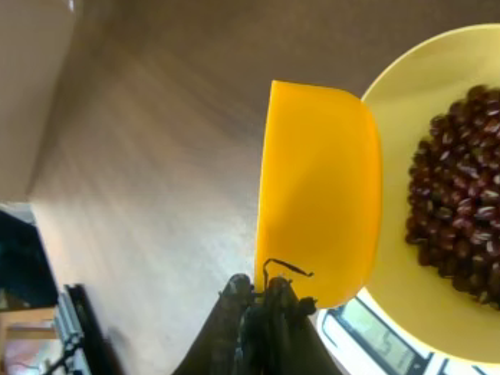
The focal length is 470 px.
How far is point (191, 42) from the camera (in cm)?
50.5
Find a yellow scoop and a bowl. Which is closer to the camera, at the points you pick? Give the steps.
Yellow scoop: pixel (318, 229), depth ≈ 10.6 cm
Bowl: pixel (493, 55), depth ≈ 18.1 cm
Comparison: 10.6 < 18.1
Answer: yellow scoop
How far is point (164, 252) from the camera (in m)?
0.483
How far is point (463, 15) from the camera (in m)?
0.269
